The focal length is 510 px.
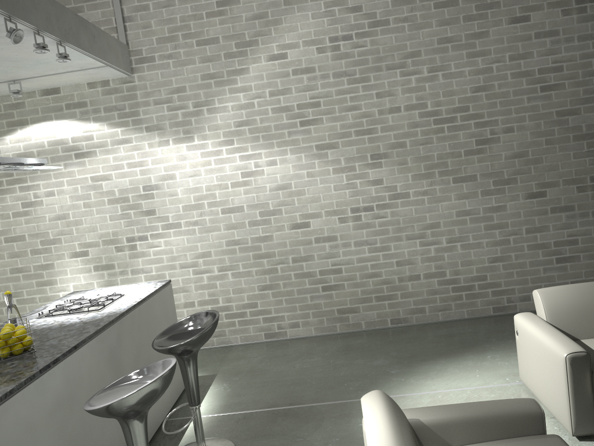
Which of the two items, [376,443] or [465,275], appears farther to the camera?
[465,275]

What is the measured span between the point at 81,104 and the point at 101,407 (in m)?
4.07

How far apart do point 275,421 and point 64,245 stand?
326 centimetres

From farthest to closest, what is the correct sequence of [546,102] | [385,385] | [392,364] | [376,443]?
1. [546,102]
2. [392,364]
3. [385,385]
4. [376,443]

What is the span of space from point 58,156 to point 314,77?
2844mm

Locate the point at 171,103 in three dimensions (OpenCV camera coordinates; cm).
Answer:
(-131, -125, 538)

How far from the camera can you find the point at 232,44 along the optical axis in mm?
5282

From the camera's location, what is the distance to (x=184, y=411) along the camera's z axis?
4.10 metres

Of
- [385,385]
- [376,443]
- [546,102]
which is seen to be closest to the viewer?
[376,443]

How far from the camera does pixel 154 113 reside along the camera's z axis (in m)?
5.40

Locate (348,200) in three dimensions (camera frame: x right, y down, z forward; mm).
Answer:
(536, -239, 5370)

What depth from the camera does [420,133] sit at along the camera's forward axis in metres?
5.26

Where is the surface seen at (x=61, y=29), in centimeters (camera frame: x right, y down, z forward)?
(-182, -148, 396)

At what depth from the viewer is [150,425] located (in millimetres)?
3687

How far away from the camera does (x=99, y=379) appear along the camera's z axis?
9.96ft

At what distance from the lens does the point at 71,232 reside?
5.58 meters

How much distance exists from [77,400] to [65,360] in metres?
0.24

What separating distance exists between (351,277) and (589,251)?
2449 mm

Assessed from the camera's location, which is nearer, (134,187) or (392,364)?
(392,364)

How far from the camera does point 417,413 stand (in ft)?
7.98

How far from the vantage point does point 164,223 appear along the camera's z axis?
551 cm

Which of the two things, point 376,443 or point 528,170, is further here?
point 528,170

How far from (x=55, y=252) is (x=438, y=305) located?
4.17 metres
